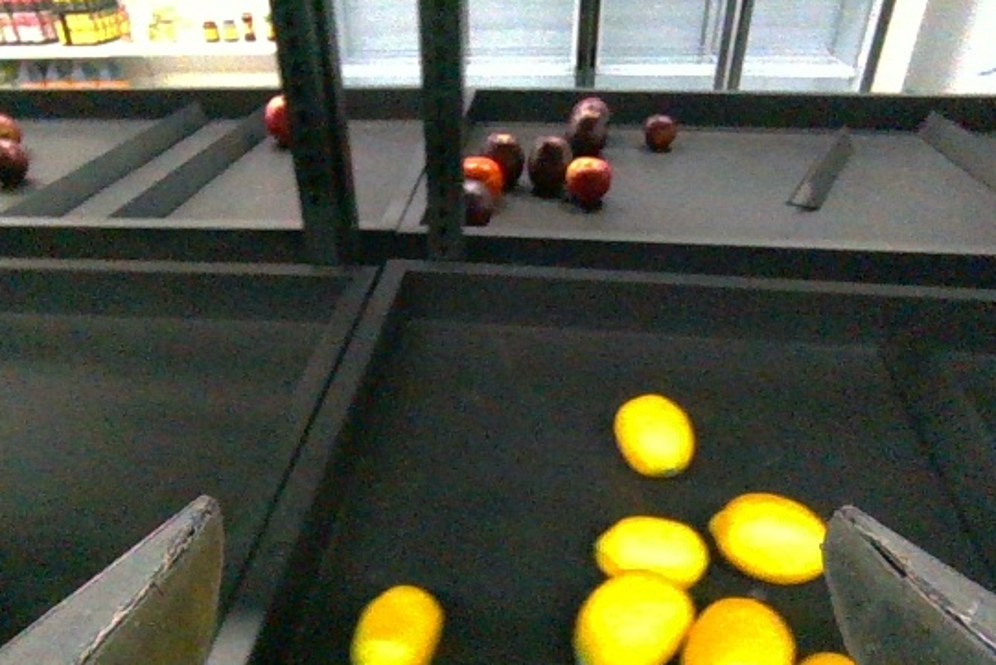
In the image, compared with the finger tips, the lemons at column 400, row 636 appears lower.
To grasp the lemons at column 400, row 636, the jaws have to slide left.
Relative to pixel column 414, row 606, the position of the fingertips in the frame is higher.
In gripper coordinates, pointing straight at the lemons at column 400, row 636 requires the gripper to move down.
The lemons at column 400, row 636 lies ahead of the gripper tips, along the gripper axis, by 27 centimeters.
